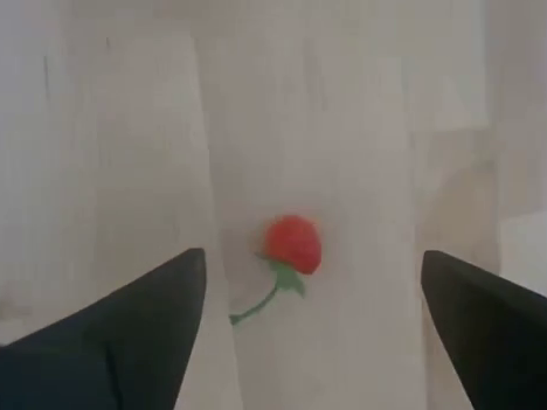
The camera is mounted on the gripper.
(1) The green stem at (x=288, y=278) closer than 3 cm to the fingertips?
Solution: no
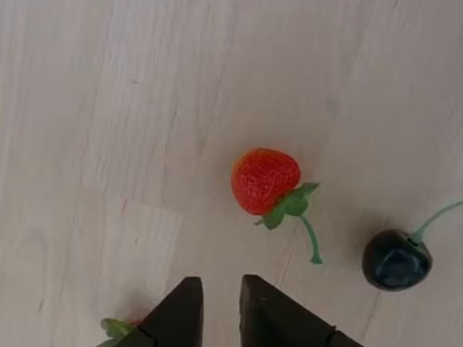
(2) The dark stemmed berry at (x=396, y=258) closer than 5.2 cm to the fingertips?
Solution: no
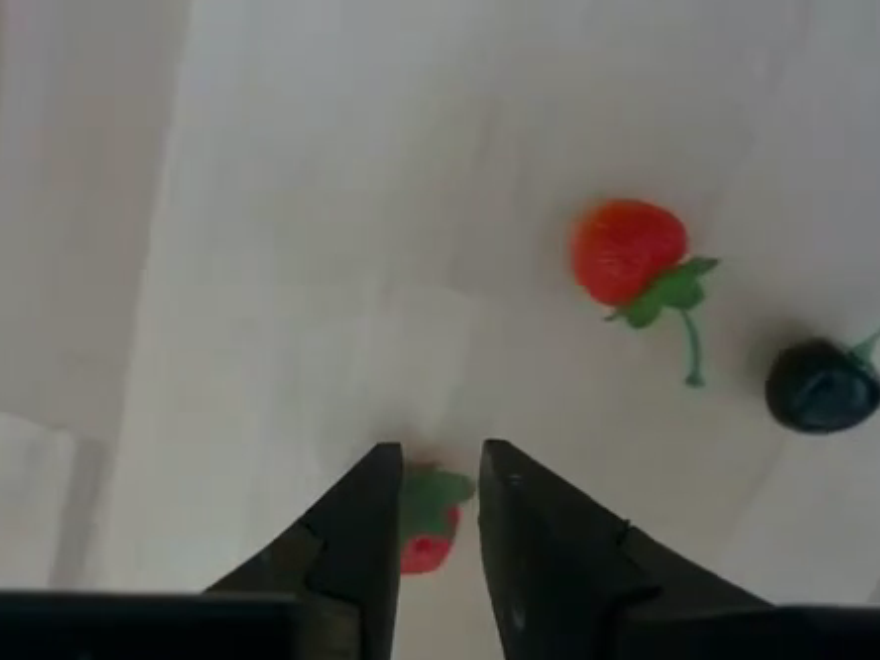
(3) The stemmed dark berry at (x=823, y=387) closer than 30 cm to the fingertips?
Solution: yes
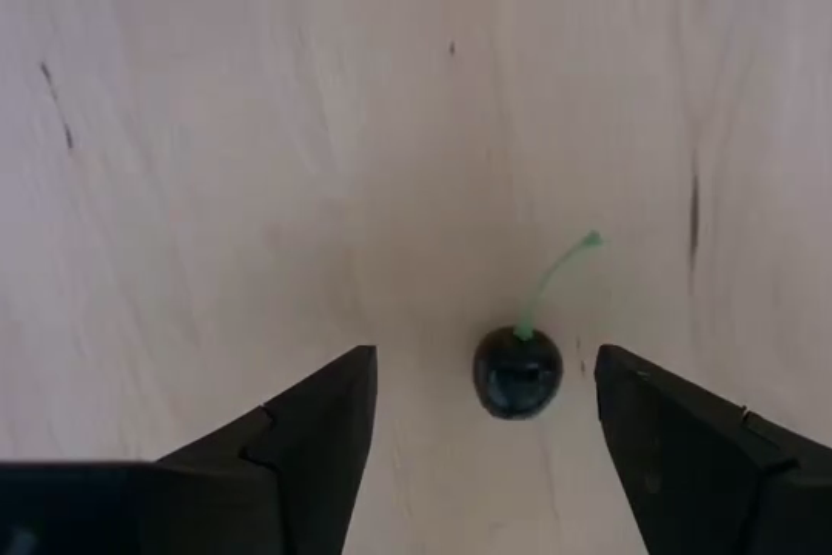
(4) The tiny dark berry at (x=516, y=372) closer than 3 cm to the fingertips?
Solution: yes
